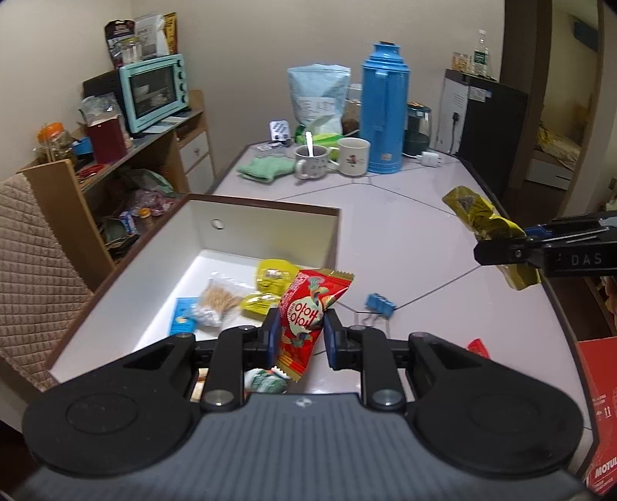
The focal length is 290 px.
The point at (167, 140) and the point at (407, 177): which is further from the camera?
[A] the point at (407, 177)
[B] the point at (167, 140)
B
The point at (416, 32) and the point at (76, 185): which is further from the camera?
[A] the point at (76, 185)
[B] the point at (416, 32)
B
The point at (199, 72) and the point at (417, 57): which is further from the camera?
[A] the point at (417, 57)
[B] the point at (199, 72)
B
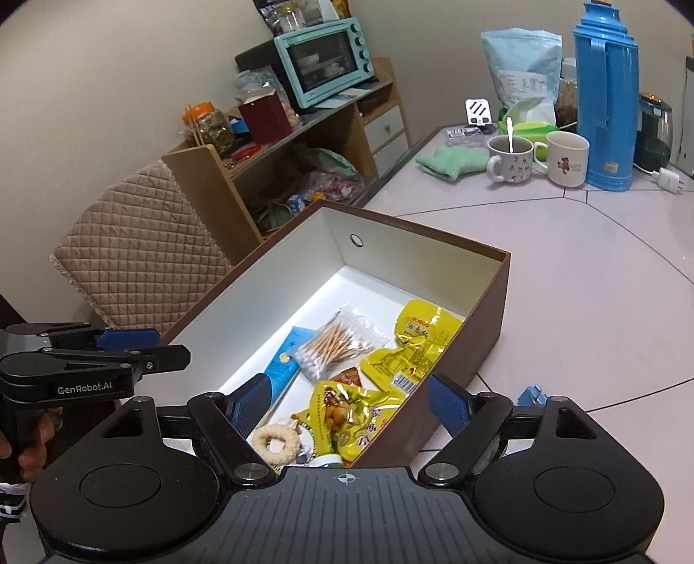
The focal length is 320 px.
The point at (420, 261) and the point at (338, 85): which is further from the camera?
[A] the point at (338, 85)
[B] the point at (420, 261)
A
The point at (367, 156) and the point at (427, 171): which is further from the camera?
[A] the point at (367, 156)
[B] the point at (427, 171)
A
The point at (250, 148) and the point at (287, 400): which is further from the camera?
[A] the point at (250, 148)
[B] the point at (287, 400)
A
